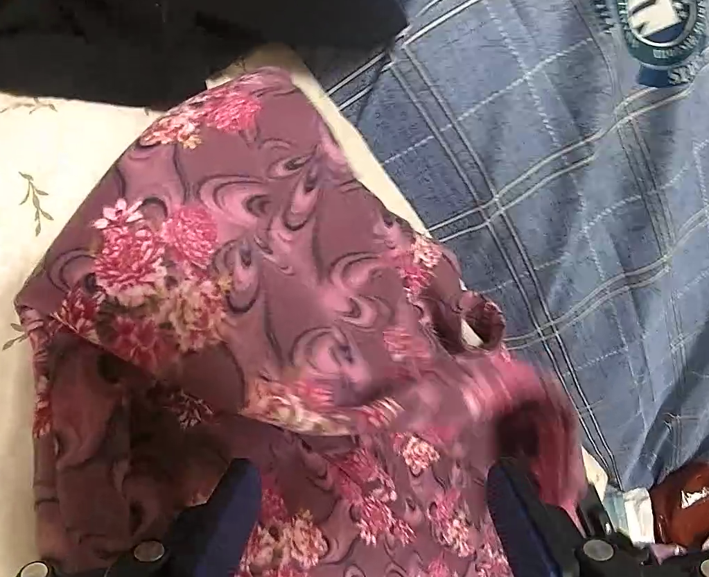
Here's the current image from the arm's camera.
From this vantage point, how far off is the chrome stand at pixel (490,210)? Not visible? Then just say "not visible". not visible
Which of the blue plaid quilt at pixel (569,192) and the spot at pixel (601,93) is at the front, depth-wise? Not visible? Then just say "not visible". the spot at pixel (601,93)
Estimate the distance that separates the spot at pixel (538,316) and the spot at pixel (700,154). 23.2 cm
